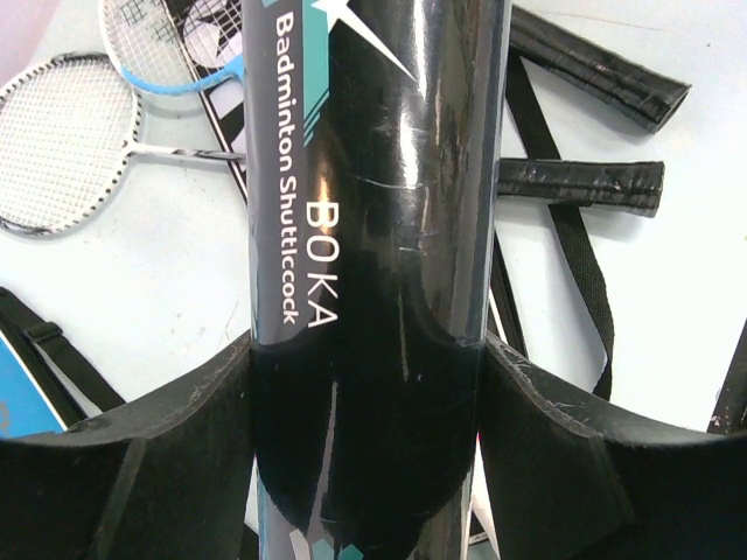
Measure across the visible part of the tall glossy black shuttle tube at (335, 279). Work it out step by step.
True size ≈ 5.7 cm
Opposite edges: (251, 279), (487, 279)
Size in the image = 487 - 251 = 236 px
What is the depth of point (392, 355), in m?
0.098
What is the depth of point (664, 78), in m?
0.269
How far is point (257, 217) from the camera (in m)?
0.105
